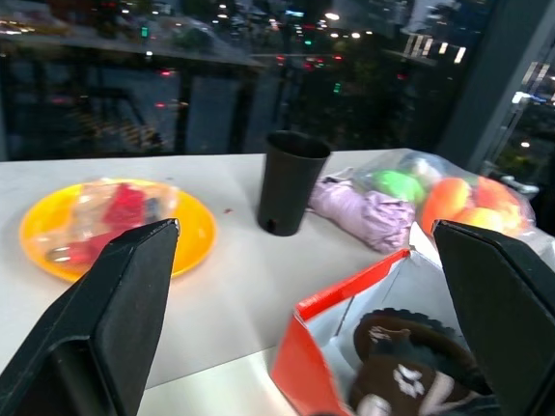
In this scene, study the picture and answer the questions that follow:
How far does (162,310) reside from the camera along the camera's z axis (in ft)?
0.30

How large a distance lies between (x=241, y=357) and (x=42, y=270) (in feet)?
0.63

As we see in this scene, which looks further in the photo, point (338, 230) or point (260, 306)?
point (338, 230)

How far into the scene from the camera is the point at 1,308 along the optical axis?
295 millimetres

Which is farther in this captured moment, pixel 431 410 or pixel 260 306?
pixel 260 306

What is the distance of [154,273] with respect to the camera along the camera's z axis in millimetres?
86

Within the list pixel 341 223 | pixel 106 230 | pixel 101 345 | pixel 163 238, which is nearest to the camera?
pixel 101 345

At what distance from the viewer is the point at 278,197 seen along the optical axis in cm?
44.4

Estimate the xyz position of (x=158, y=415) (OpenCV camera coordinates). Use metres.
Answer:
(-0.081, 0.142, 0.254)

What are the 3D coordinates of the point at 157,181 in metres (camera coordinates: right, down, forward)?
(-0.160, -0.035, 0.512)

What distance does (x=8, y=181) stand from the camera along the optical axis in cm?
43.3

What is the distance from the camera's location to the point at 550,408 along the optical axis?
6.3cm

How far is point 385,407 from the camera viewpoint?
0.800 ft

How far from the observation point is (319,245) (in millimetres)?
474

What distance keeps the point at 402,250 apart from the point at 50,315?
30.6 centimetres

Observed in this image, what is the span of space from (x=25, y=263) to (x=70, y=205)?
9.1 cm

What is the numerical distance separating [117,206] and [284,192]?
17.9 cm

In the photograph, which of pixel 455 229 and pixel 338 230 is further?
pixel 338 230

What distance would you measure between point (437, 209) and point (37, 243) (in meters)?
0.48

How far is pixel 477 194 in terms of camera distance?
20.28 inches

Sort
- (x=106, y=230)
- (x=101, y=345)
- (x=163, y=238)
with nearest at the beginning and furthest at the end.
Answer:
(x=101, y=345) < (x=163, y=238) < (x=106, y=230)

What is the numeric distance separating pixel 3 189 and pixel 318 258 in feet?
1.19

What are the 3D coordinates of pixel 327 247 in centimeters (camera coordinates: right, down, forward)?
(6.2, 4.9, 47.3)
